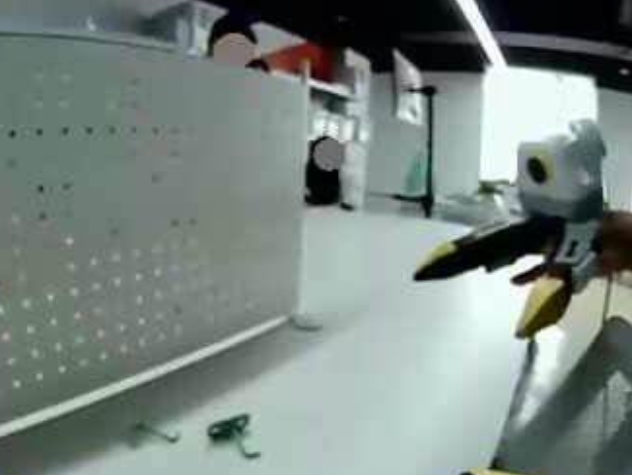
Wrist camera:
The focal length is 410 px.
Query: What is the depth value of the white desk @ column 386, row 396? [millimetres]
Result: 443 millimetres
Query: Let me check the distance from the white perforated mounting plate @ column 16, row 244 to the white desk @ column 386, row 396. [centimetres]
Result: 41.3 centimetres
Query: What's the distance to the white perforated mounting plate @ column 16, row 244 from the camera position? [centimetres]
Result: 28.8 centimetres
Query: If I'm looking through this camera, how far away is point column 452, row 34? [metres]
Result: 4.556 metres
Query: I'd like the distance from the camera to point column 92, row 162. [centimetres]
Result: 34.3 centimetres
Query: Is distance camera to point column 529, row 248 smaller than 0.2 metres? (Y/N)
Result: N
